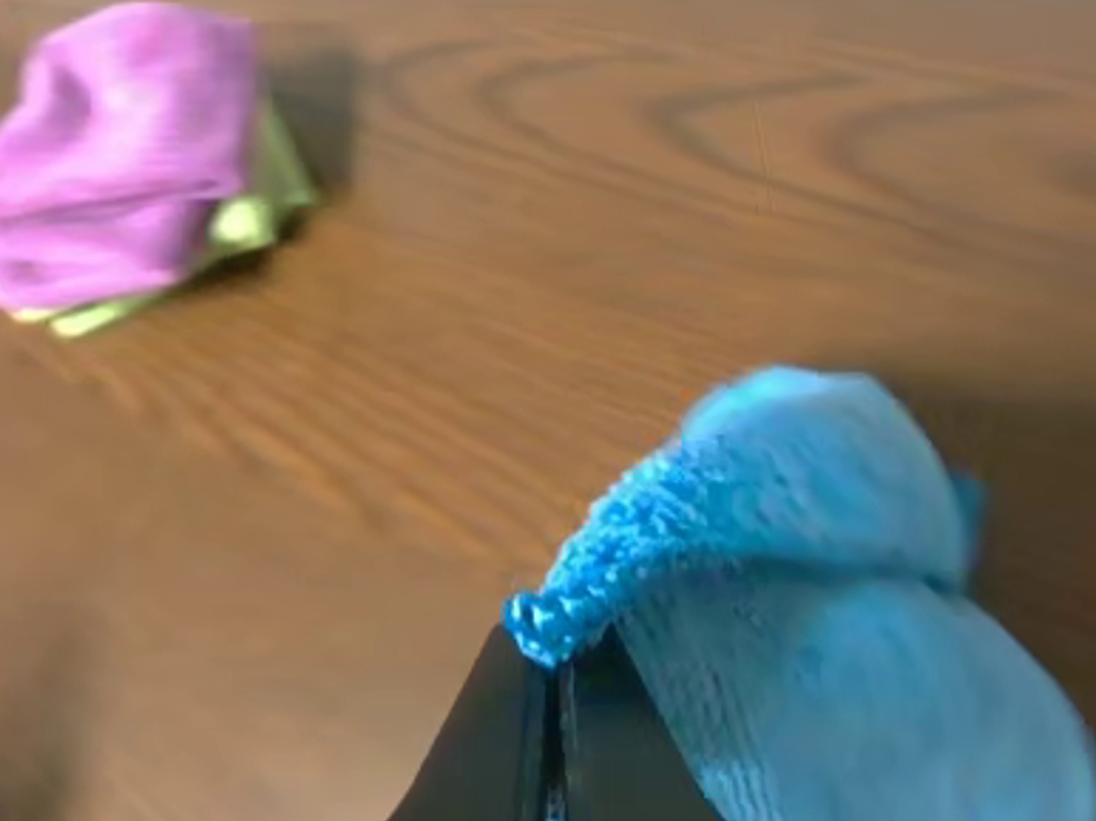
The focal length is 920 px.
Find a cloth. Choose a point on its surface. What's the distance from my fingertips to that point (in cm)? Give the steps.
Where the fingertips would meet: pixel (534, 689), depth ≈ 9.5 cm
Cloth: pixel (112, 157), depth ≈ 48.1 cm
Ahead = object depth − fingertip depth = 48.1 − 9.5 = 38.6 cm
Right of the fingertips ≈ -22.2 cm
Down from the fingertips ≈ -13.6 cm
Distance = √(ahead² + right² + down²) = √(38.6² + (-22.2)² + (-13.6)²) = 46.6 cm
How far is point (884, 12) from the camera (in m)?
0.45
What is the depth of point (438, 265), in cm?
47.3
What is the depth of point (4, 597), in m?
0.47
